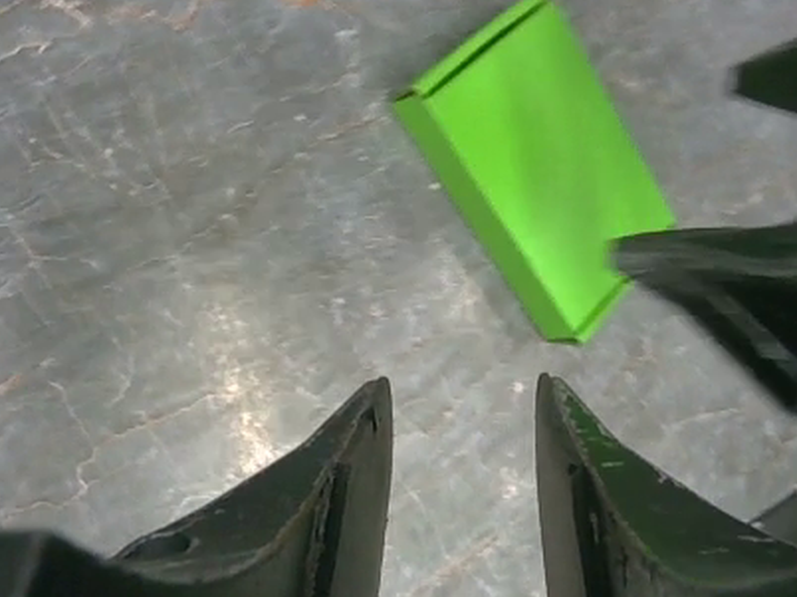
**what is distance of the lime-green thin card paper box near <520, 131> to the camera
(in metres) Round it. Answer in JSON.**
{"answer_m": 0.32}

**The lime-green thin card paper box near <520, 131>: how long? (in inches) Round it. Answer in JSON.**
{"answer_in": 5}

